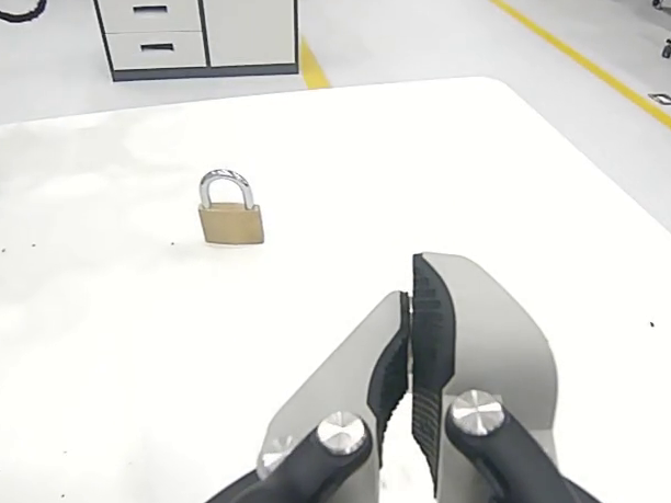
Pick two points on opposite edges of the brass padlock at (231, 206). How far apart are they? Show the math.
Real size ≈ 4.4 cm
Edge pixels: (198, 208), (255, 205)
Apparent size = √((255 − 198)² + (208 − 205)²) = 57 px
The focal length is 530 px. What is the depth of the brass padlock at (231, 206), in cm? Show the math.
Distance from the camera = focal length × real size / apparent size = 530 × 4.4 / 57 = 40.9 cm
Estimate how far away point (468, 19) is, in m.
3.191
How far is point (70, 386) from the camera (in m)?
0.309
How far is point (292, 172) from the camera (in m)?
0.481
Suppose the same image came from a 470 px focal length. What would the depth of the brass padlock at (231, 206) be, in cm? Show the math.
Distance from the camera = focal length × real size / apparent size = 470 × 4.4 / 57 = 36.3 cm
